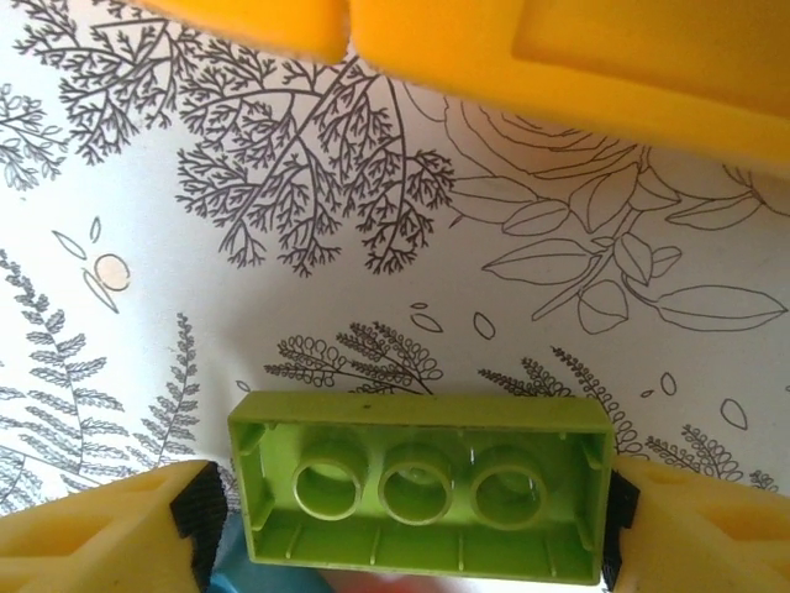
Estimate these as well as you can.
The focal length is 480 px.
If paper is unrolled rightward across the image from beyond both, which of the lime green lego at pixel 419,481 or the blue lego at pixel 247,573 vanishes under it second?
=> the lime green lego
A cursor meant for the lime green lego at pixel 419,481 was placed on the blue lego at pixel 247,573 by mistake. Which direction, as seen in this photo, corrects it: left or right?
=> right
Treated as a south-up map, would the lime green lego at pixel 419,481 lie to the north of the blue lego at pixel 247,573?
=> no
